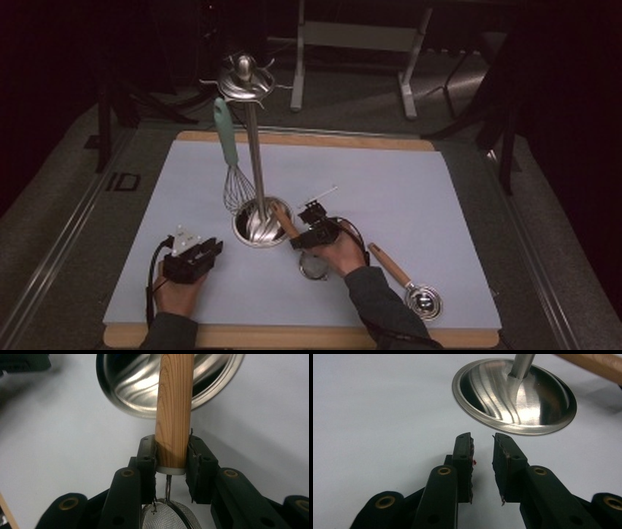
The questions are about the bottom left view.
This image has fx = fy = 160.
Q1. Between the surface at (x=274, y=426) and the surface at (x=242, y=467), how far is it? Measure in cm. Return JSON.
A1. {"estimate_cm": 3.9}

Q2. The surface at (x=82, y=480) is less than 8 cm from camera, true? Return JSON.
A2. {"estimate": false}

Q3. Distance of the surface at (x=242, y=467) from the lens? Measure in cm. Return JSON.
A3. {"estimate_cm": 11.9}

